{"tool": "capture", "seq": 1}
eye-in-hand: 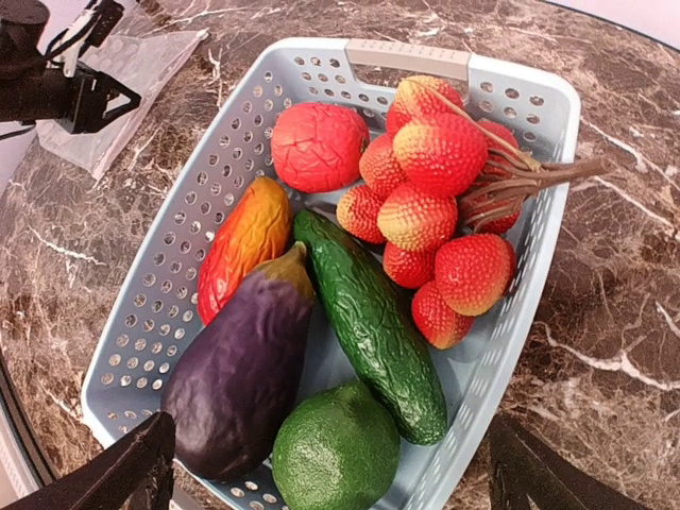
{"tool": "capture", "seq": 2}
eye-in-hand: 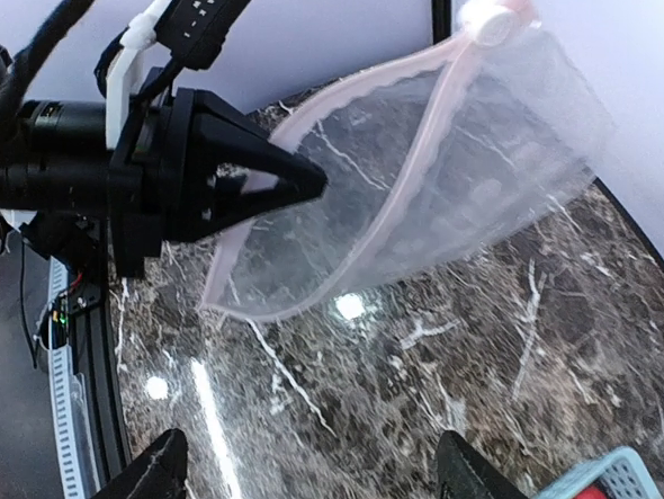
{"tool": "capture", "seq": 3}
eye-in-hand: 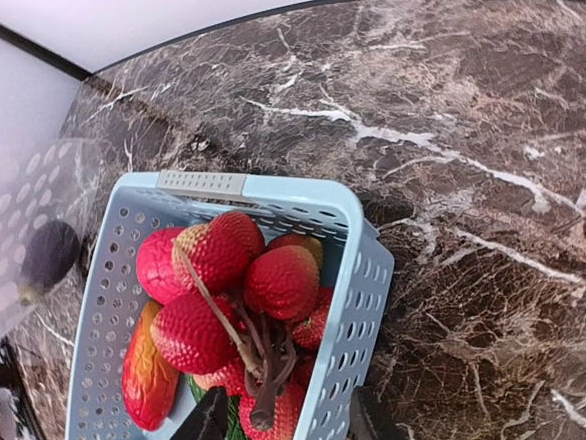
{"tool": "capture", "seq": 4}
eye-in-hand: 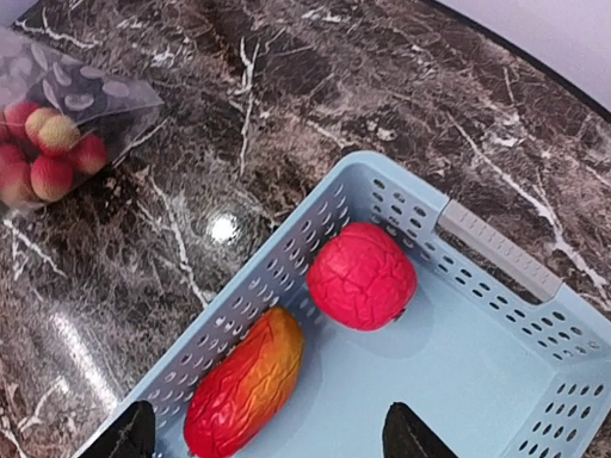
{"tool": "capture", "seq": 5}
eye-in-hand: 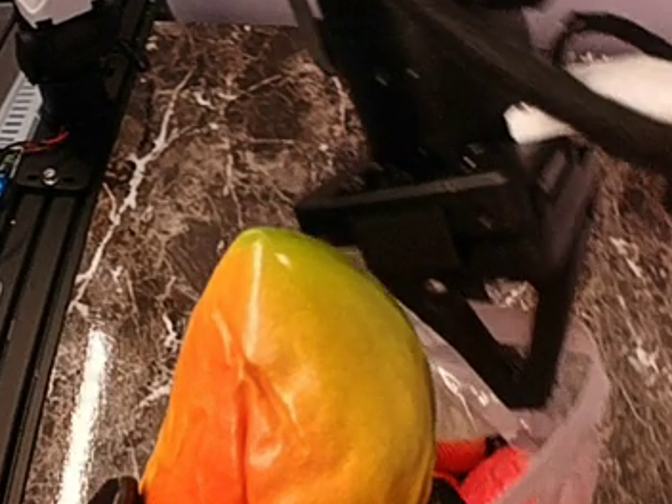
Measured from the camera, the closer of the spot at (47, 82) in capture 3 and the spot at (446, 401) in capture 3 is the spot at (446, 401) in capture 3.
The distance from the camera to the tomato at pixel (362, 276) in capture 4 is 23 cm.
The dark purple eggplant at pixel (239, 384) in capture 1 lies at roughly 17 cm from the camera.
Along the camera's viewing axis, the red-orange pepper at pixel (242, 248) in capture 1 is 23 cm out.
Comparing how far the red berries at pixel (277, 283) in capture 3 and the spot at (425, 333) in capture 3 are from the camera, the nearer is the red berries at pixel (277, 283) in capture 3.
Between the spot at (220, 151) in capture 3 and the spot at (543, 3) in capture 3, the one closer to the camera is the spot at (543, 3) in capture 3.
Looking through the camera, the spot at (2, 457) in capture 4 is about 27 cm away.
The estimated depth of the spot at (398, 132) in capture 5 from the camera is 17 cm.
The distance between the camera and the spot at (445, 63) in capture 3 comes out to 21 cm.
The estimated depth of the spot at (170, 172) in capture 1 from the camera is 35 cm.
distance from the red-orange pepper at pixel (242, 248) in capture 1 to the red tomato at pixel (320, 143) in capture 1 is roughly 8 cm
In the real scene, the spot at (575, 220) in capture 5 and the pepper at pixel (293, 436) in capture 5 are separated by 12 cm, point to point.
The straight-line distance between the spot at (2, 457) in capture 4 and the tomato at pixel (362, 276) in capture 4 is 37 cm.
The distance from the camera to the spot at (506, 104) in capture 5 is 16 cm.
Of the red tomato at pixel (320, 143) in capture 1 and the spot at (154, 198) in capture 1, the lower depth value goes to the red tomato at pixel (320, 143) in capture 1.
